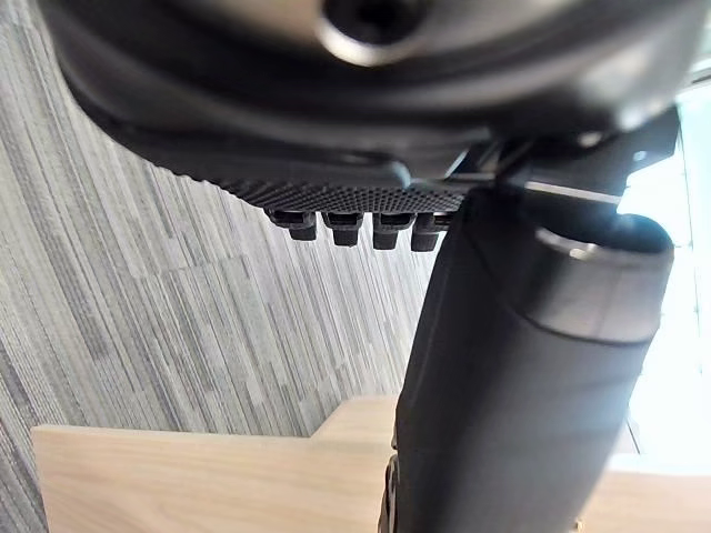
Which one is closer to the lens, the spot at pixel (30, 39) or the spot at pixel (341, 492), in this image?
A: the spot at pixel (30, 39) B: the spot at pixel (341, 492)
=> B
Please report the distance between the lens and the spot at pixel (180, 182).
A: 33 inches B: 15 inches C: 22 inches
=> A
Next, the distance between the spot at pixel (310, 343) and the spot at pixel (30, 39).
A: 40 inches B: 24 inches
=> A
